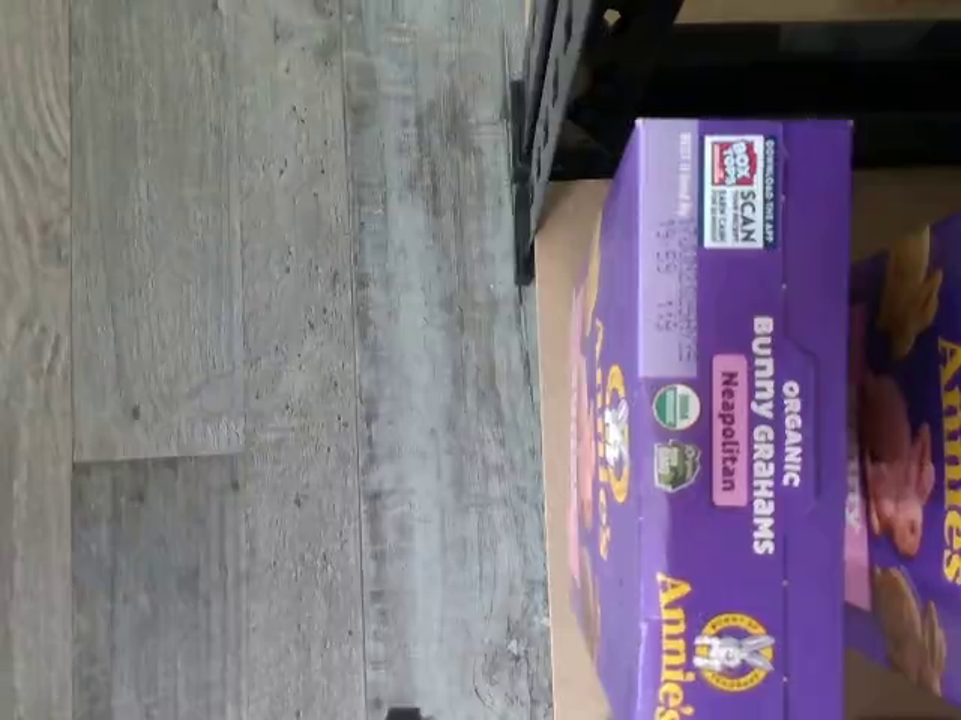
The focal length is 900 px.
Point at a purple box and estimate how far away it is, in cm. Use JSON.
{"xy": [903, 540], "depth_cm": 27.7}
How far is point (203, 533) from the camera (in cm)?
45.2
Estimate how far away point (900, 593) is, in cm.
27.8
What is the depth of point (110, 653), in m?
0.44
